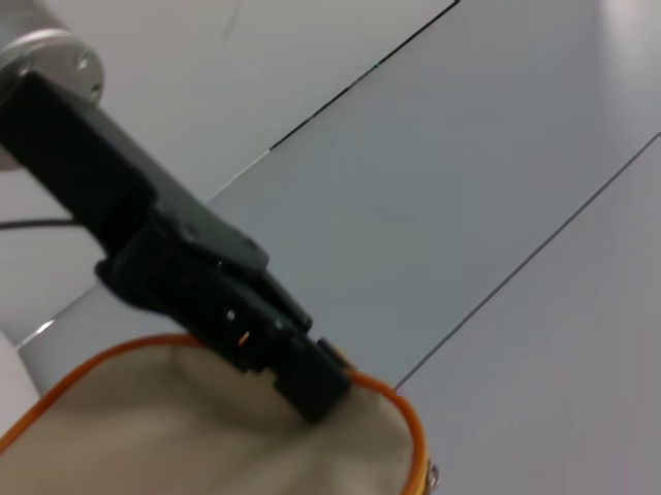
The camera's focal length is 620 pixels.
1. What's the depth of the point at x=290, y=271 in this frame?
69.2 centimeters.
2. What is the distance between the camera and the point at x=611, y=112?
69.3 centimeters.
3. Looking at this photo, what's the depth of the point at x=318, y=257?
69.3 centimeters.
